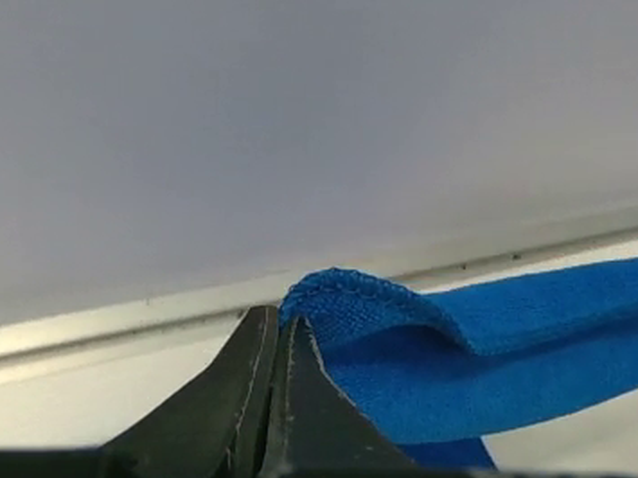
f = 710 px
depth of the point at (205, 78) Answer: around 13.5 inches
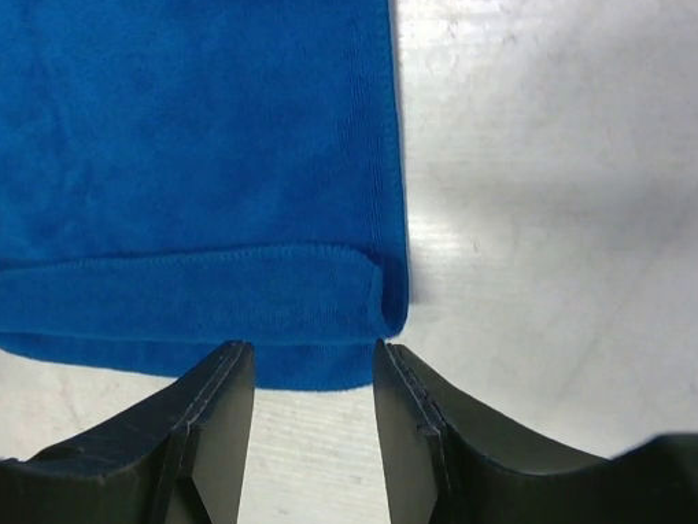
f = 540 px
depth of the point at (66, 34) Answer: around 8.9 inches
